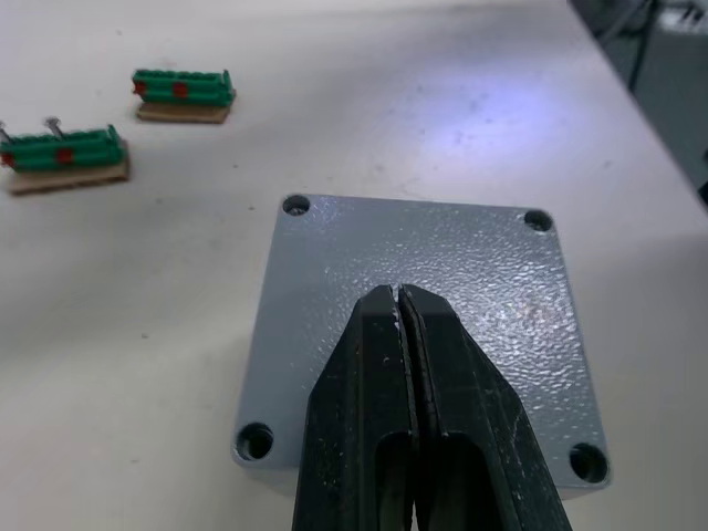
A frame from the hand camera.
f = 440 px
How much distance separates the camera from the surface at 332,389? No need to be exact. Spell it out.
seven centimetres

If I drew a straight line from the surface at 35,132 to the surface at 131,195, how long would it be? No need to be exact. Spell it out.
seven centimetres

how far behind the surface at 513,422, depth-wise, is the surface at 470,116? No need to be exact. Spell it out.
seventeen centimetres

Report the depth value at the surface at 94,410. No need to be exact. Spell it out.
fourteen centimetres

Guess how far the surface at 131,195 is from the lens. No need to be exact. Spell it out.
twenty centimetres

